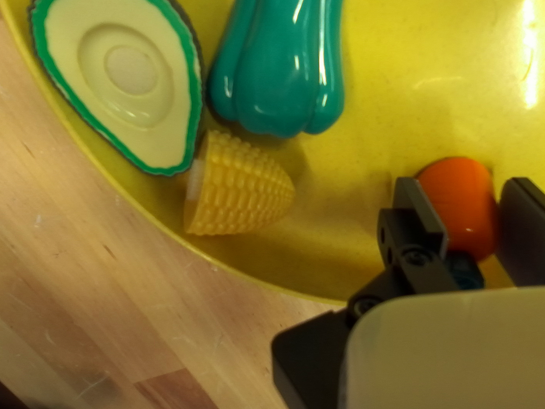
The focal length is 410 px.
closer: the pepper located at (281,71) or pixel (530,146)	The pepper located at (281,71)
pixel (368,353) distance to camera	6.8 cm
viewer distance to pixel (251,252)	16.7 cm
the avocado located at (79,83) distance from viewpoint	13.1 cm
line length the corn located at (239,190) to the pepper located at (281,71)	4.0 cm
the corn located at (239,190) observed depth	13.6 cm
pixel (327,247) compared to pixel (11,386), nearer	Pixel (327,247)
